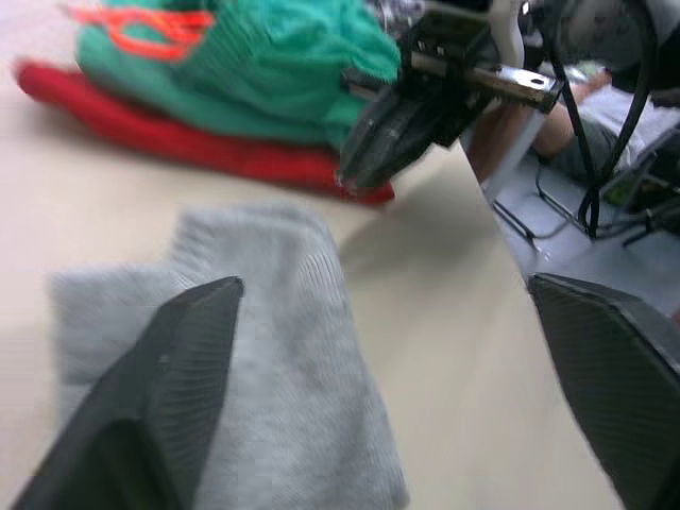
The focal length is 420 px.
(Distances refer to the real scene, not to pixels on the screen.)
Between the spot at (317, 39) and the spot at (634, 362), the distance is 25 cm.
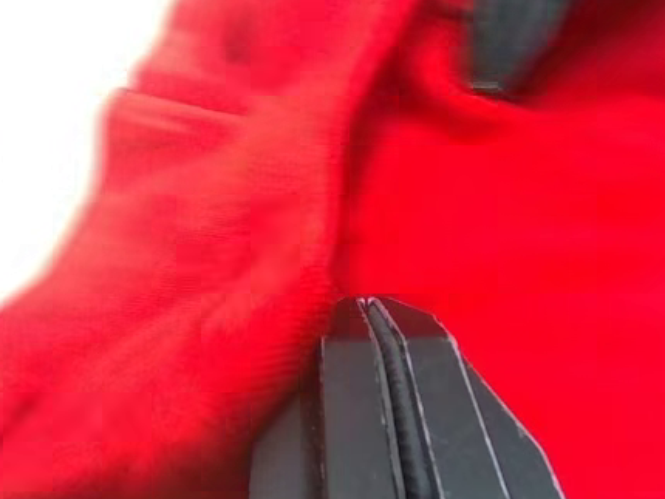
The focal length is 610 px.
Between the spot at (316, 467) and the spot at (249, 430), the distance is 1 cm.
